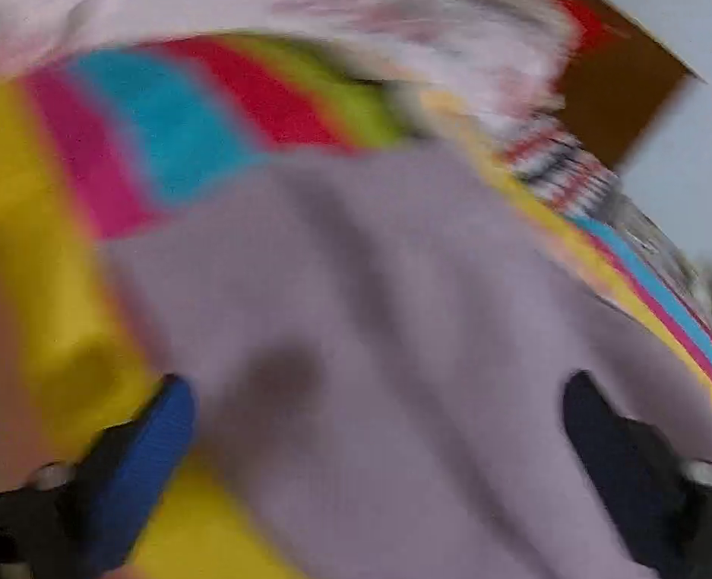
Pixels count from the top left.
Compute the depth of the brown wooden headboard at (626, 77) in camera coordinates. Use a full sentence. Relative to the camera, the brown wooden headboard at (626, 77) sits at a depth of 1.207 meters.
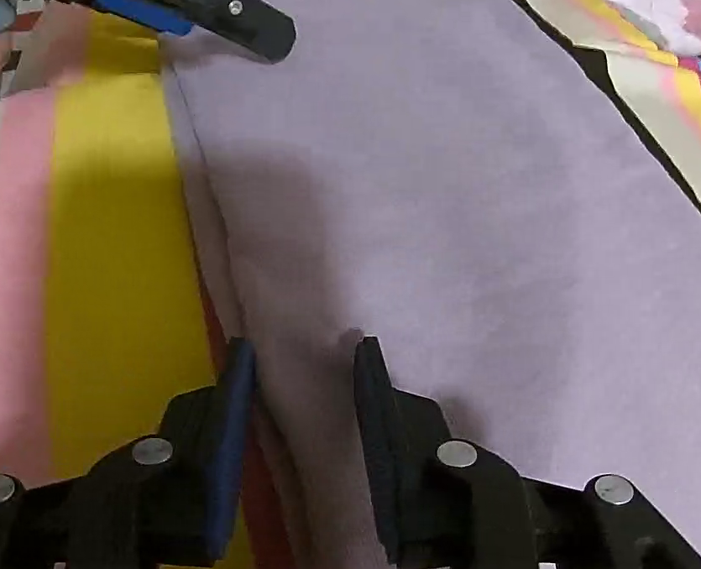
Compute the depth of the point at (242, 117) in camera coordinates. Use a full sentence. Relative to the camera, the point at (242, 117) sits at a depth of 0.165 meters.
